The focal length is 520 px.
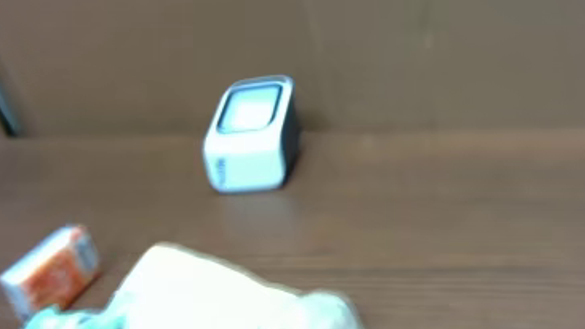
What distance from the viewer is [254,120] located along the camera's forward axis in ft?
1.94

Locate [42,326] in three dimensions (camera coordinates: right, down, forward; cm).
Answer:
(-18.4, 12.0, 39.7)

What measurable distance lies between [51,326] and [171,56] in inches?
19.03

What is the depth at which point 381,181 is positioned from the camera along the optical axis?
0.54 metres

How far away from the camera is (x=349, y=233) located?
18.38 inches

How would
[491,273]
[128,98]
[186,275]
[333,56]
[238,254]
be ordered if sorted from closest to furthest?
[491,273]
[186,275]
[238,254]
[333,56]
[128,98]

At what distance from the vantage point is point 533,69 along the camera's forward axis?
0.55 metres

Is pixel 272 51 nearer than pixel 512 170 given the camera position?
No

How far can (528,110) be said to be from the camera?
1.881 ft

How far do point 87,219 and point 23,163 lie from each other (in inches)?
12.40

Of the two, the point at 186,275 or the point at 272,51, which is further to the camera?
the point at 272,51

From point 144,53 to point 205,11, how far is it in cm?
14.4

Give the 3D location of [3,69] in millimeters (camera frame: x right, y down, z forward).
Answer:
(-524, -173, 1004)

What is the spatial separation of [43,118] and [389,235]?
802 millimetres

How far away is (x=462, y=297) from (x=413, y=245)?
0.08 m

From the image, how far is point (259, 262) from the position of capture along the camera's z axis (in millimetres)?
461

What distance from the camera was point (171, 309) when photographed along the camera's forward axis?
0.39 meters

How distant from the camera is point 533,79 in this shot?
1.820 feet

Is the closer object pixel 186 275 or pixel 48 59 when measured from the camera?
pixel 186 275

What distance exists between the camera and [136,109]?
880 millimetres

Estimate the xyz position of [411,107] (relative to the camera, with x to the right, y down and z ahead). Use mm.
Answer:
(150, -71, 640)

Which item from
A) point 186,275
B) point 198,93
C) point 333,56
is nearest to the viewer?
point 186,275

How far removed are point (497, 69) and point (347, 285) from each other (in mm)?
322
